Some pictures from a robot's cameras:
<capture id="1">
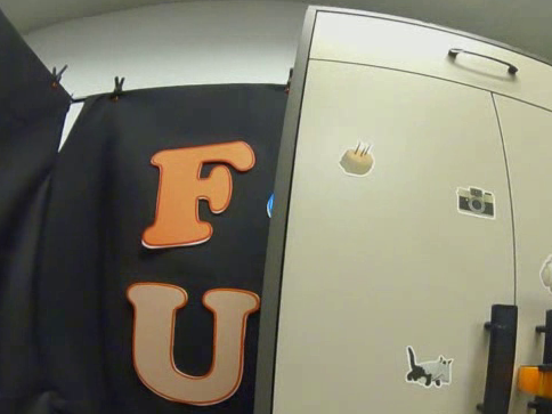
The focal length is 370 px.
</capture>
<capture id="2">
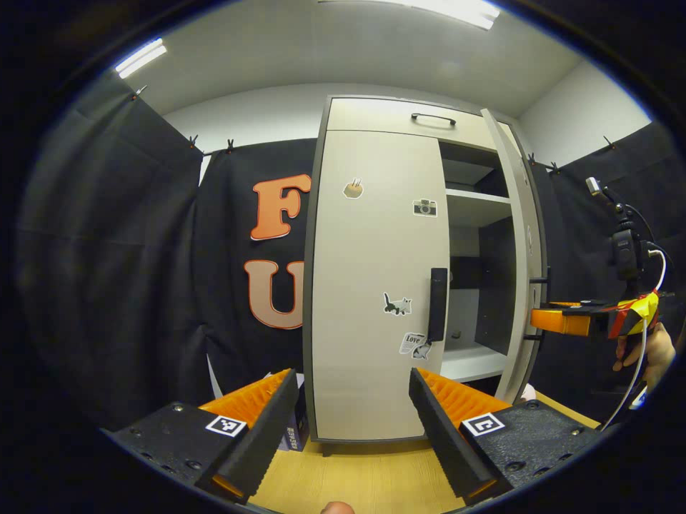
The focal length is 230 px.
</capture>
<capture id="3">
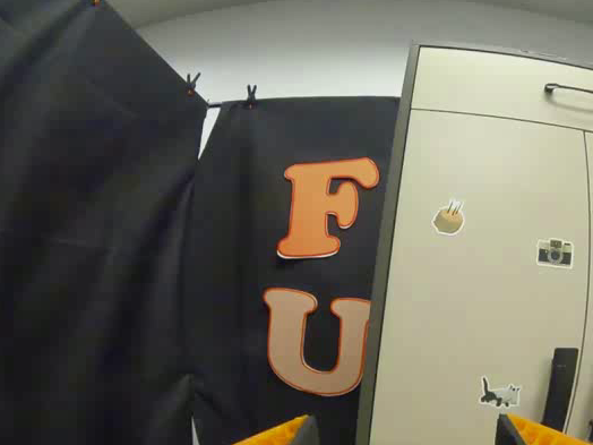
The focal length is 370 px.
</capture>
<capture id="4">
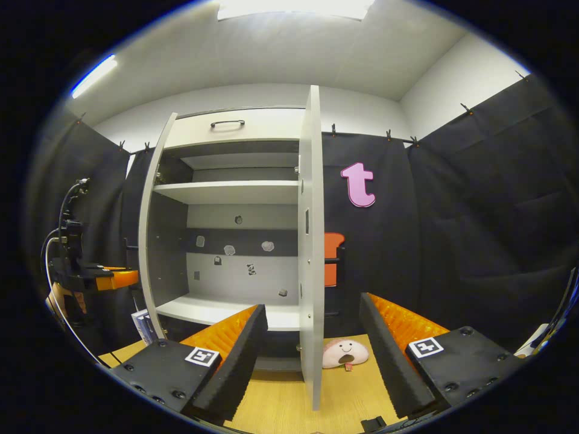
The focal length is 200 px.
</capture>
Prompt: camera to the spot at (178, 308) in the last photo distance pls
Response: 0.243 m

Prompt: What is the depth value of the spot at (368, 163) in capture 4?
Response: 0.528 m

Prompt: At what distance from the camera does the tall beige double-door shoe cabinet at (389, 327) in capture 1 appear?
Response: 0.309 m

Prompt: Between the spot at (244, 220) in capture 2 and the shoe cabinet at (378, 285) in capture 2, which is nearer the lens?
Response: the shoe cabinet at (378, 285) in capture 2

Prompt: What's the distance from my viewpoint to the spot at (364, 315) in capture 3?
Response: 0.839 m

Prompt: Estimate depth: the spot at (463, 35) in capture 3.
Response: 1.523 m

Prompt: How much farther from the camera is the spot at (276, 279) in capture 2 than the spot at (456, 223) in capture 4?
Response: 0.493 m

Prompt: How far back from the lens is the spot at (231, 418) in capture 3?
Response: 0.900 m

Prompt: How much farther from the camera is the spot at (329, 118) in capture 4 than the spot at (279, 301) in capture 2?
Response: 0.187 m

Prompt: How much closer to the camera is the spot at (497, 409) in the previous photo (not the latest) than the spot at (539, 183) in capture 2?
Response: 0.411 m

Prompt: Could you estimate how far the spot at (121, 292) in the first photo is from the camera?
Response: 0.779 m

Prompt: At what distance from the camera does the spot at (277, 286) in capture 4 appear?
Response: 0.360 m

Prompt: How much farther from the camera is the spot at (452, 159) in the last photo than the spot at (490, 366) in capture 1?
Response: 0.117 m

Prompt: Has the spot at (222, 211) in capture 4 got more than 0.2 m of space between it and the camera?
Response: yes

